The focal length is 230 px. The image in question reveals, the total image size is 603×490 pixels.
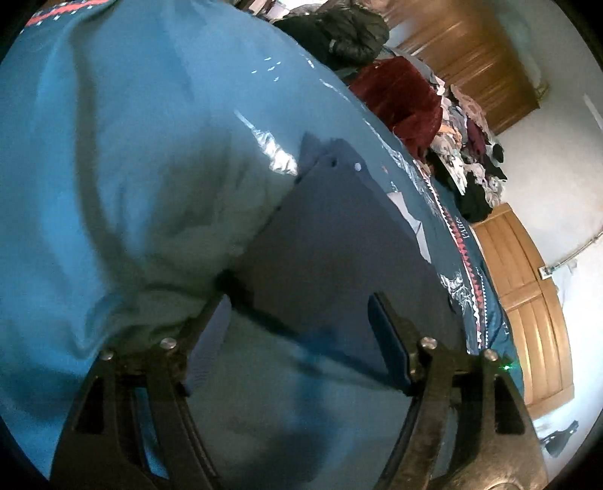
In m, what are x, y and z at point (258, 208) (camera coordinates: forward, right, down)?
(0.154, -0.029, -0.021)

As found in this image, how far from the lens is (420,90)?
3.196ft

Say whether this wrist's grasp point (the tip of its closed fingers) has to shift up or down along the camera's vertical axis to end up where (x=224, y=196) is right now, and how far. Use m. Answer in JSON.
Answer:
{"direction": "up", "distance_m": 0.061}

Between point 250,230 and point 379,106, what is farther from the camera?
point 379,106

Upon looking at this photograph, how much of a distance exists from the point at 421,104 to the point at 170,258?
143.9cm

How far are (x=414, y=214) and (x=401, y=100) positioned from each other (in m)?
0.976

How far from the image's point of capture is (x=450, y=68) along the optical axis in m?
1.108

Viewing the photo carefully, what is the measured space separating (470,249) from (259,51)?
106.0 centimetres

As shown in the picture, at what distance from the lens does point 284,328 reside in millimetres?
120

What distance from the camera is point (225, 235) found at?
0.126 metres

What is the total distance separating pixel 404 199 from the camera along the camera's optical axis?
0.469 meters

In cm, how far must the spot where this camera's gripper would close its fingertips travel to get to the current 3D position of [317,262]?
3.4

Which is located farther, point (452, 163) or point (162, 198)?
point (452, 163)

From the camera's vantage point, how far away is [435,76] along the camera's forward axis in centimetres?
107.4

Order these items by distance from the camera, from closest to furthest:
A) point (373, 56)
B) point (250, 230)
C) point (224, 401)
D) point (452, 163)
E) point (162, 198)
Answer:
point (224, 401) → point (162, 198) → point (250, 230) → point (373, 56) → point (452, 163)

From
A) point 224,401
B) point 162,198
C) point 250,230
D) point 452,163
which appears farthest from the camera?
point 452,163

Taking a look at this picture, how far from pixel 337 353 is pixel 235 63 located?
33.9 centimetres

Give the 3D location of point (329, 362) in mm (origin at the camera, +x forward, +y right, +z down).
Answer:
(127, 18, 76)

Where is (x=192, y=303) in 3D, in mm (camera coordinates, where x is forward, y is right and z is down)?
(95, -50, 30)

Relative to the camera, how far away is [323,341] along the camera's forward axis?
5.14 inches

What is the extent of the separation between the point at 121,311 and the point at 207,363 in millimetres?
42

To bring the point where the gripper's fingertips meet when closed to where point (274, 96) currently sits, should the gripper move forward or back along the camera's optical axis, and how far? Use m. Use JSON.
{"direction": "forward", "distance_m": 0.132}

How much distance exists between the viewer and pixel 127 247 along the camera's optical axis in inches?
3.25

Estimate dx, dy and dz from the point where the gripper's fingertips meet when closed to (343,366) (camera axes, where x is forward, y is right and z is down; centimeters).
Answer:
(0.0, 2.8, 4.8)

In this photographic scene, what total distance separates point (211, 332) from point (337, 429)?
3.93 inches

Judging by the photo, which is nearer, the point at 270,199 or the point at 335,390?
the point at 335,390

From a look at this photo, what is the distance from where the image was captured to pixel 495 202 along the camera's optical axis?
114.8 cm
